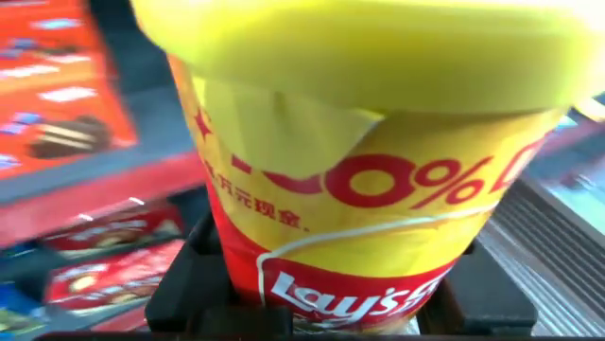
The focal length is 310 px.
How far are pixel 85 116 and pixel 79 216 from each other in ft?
0.323

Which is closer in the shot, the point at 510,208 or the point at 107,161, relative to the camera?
the point at 107,161

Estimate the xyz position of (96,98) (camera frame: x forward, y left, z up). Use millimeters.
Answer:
(274, 187, 62)

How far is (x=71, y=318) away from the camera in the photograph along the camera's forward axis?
2.012 ft

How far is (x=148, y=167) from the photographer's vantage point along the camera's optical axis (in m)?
0.332

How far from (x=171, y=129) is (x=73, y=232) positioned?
41.9 centimetres

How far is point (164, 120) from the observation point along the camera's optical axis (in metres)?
0.371

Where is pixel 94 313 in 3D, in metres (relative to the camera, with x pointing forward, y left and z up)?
(0.615, 0.428, -0.294)

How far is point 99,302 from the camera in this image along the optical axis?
58.9cm

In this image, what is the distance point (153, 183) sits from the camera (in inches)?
12.80

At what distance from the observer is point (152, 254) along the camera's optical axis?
0.591 m

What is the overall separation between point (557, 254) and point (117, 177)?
54.9cm

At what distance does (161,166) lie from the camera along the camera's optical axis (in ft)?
1.101

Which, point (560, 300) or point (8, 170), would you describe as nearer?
point (8, 170)

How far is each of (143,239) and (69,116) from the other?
0.502 metres

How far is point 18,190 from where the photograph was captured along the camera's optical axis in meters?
0.290

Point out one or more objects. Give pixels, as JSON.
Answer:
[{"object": "red chip can", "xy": [378, 142]}]
